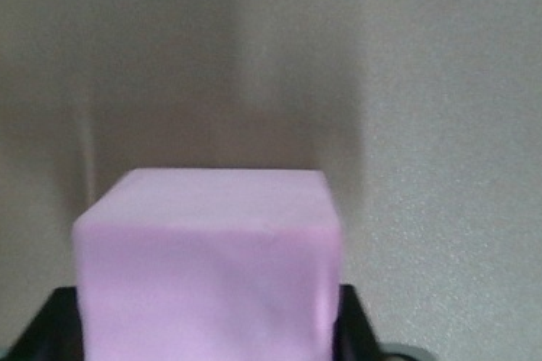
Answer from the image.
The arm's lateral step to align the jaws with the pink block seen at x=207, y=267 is 0.2 centimeters to the right.
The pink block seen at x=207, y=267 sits 13.3 centimeters from the camera.
